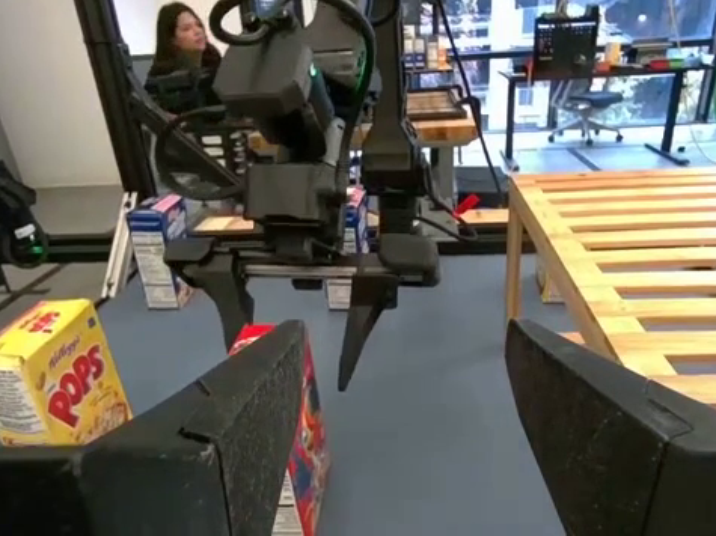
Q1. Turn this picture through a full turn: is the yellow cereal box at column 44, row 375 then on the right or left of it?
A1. left

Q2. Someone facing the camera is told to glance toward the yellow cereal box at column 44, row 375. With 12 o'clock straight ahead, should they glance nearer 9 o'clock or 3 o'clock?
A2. 3 o'clock

